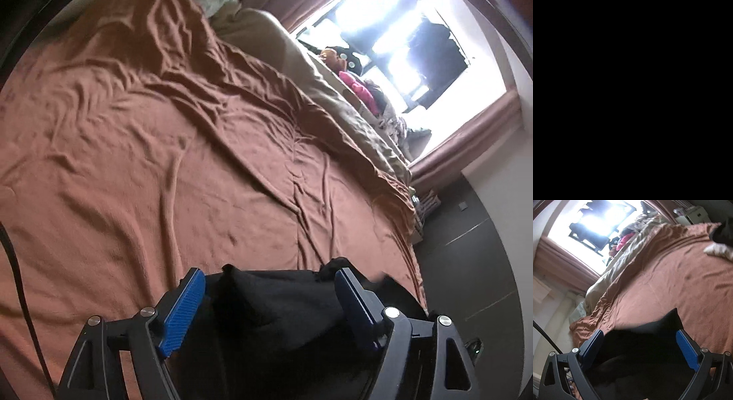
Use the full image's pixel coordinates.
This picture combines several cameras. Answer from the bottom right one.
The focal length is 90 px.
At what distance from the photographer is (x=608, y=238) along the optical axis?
1704 millimetres

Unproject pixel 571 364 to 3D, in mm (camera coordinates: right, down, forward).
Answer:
(-47, 47, 49)

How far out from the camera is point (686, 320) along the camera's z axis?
297 millimetres

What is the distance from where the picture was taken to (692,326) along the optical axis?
0.26m

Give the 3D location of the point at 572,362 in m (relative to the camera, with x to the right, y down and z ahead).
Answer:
(-0.048, 0.046, 0.052)

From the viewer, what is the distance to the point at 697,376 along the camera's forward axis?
0.124ft

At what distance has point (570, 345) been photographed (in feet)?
3.57

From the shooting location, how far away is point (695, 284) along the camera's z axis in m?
0.34

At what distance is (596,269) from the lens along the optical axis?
5.602 ft

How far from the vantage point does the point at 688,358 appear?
0.07 m

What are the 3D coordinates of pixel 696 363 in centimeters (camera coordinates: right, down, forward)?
(5.1, 5.3, 5.4)

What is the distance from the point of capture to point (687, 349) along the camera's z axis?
7.7 centimetres
